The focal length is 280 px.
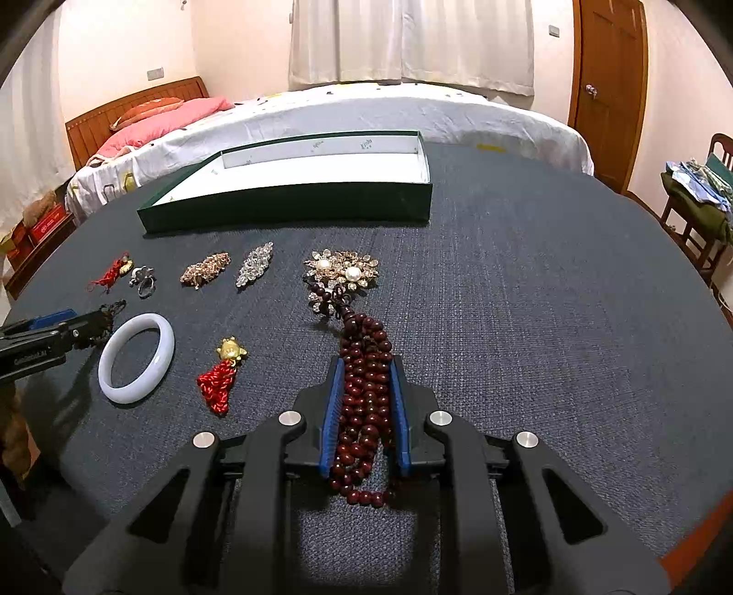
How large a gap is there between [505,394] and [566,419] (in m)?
0.037

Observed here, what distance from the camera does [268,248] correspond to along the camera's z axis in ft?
0.660

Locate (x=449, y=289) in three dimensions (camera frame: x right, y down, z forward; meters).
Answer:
(0.052, -0.004, 0.172)

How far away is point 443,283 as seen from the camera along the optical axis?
17.5cm

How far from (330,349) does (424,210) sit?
141mm

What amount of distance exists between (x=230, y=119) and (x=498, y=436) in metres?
0.883

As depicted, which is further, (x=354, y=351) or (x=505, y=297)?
(x=505, y=297)

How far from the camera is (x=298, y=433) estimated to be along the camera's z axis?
73 millimetres

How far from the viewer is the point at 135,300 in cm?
18.3

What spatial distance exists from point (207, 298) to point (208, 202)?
0.115 m

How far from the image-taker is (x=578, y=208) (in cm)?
26.6

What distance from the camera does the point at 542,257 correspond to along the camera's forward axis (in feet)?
0.633

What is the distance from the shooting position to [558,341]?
0.446 feet

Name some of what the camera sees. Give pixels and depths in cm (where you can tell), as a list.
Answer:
- bead necklace (363, 389)
- green box (293, 208): 23.3 cm
- white bangle (136, 358)
- pearl brooch (343, 269): 17.3 cm
- desk (527, 321): 14.9 cm
- small red tassel charm (220, 377): 12.3 cm

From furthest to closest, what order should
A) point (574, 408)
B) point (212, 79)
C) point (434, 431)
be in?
1. point (212, 79)
2. point (574, 408)
3. point (434, 431)

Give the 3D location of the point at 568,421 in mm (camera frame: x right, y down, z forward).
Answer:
(99, 62, 101)

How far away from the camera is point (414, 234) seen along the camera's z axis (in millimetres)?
219

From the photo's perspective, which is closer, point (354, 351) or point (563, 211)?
point (354, 351)
